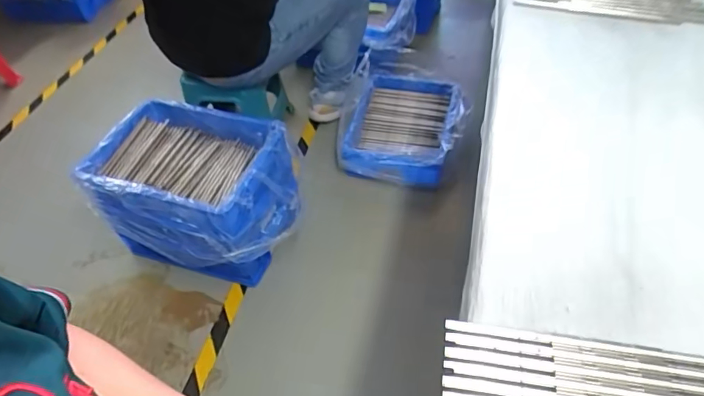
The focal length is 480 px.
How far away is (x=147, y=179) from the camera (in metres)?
1.115

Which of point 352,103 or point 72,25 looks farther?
point 72,25

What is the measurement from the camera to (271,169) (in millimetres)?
1138

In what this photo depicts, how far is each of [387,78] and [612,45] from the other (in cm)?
104.3

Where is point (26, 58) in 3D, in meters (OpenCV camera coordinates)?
(-1.151, -0.495, 1.750)

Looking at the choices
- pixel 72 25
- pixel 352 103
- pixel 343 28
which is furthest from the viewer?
pixel 72 25

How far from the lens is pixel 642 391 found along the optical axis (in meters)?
0.296

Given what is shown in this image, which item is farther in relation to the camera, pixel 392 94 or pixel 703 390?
pixel 392 94

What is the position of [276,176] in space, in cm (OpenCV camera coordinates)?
(-17.8, -5.0, 113.7)

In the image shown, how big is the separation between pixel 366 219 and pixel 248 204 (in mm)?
520

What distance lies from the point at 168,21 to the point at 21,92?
2.737ft

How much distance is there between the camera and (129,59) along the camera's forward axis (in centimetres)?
185.1

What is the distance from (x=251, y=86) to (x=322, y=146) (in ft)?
1.118

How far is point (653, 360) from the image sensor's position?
308 millimetres

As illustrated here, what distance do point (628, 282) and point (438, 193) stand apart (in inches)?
40.46

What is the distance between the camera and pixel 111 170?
1114mm

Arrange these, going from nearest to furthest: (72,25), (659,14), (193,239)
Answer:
(659,14), (193,239), (72,25)

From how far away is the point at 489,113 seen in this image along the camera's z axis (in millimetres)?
507

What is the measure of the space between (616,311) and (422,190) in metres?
1.048

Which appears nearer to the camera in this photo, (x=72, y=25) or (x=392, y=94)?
(x=392, y=94)

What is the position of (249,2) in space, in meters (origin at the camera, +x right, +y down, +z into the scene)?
(-0.231, -0.442, 1.084)

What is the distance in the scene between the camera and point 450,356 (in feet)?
1.056

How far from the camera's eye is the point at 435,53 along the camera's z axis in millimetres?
1484
